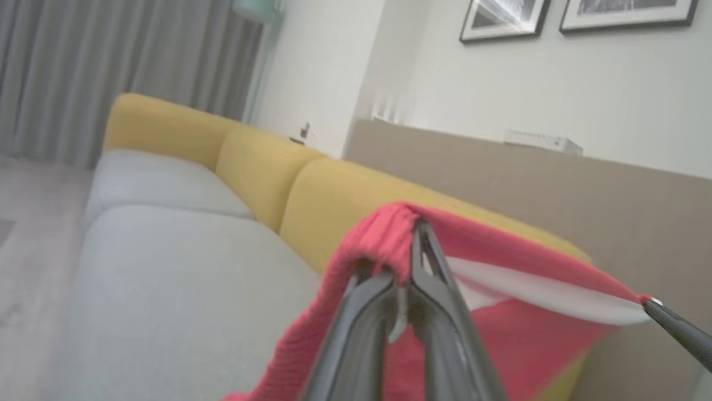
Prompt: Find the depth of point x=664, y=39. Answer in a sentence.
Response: Point x=664, y=39 has a depth from the camera of 97.5 cm.

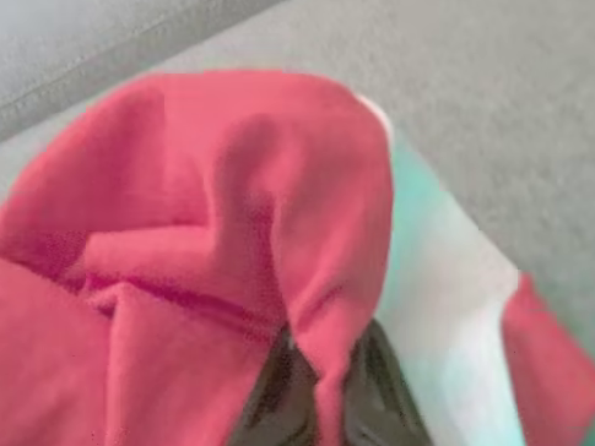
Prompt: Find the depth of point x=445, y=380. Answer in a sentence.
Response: Point x=445, y=380 has a depth from the camera of 9.2 cm.

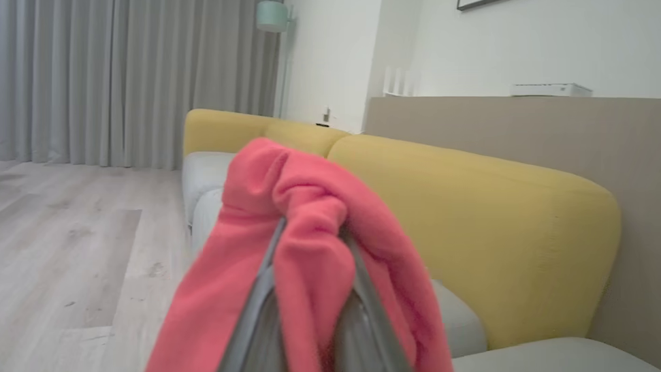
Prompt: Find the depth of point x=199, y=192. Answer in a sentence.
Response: Point x=199, y=192 has a depth from the camera of 156.2 cm.

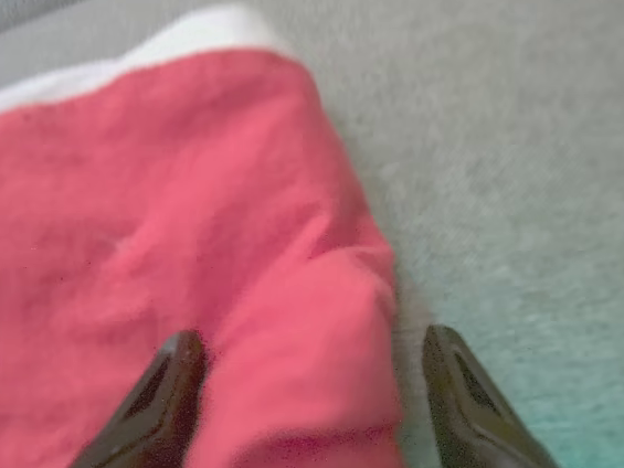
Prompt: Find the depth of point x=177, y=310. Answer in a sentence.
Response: Point x=177, y=310 has a depth from the camera of 10.4 cm.

